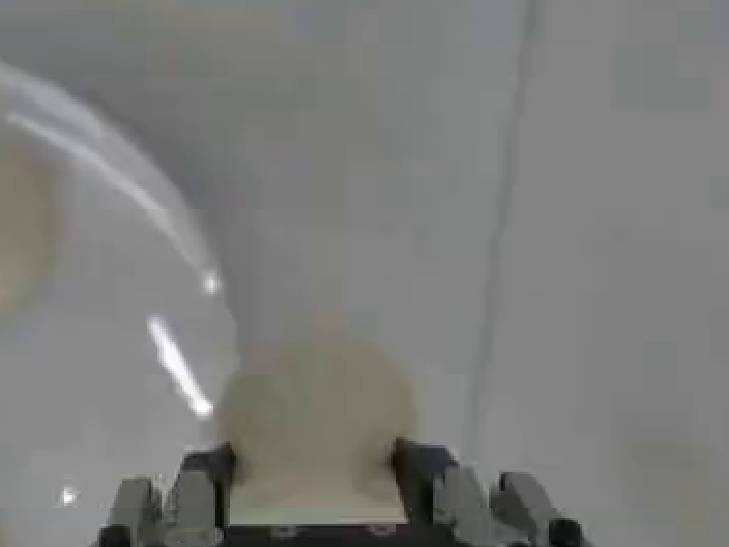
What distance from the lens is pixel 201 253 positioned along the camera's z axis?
0.325 m

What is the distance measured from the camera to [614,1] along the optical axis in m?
0.423

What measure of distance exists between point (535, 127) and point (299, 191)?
17.3 cm

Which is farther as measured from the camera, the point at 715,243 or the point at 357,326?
the point at 357,326

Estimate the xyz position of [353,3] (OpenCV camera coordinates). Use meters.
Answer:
(-0.008, -0.158, 0.405)

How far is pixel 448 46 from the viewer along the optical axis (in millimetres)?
441

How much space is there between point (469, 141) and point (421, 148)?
0.038 meters

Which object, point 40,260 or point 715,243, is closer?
point 40,260

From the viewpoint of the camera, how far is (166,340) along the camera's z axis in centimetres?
33.0

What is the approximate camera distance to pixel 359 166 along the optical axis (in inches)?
15.97

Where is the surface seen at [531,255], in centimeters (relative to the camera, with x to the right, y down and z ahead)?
(10.4, -1.1, 44.4)

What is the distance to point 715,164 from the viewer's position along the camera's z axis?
1.151 feet

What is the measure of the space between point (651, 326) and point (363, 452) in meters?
0.224

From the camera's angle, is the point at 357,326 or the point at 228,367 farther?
the point at 357,326

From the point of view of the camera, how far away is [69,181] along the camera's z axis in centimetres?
30.2

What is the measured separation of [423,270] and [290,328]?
9.7cm

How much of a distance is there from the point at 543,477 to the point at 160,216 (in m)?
0.264

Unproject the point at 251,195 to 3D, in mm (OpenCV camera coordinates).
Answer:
(-63, -42, 370)

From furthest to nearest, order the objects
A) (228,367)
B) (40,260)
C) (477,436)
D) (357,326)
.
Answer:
(477,436) > (357,326) > (228,367) > (40,260)

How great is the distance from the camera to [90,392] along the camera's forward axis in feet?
1.042

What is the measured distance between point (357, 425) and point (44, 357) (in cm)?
18.8

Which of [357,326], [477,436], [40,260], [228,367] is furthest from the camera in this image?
[477,436]

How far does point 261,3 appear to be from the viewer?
0.375 m
